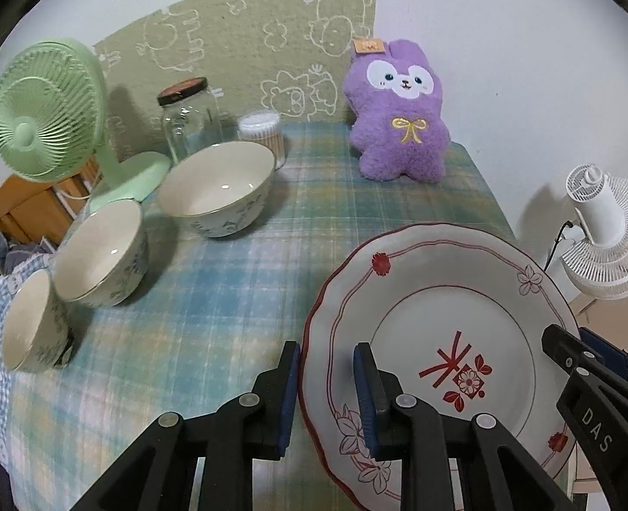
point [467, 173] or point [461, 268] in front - point [461, 268]
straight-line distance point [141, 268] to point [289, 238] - 15.5 centimetres
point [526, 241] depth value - 60.4 centimetres
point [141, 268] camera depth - 22.1 centimetres
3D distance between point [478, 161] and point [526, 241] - 36.5 centimetres
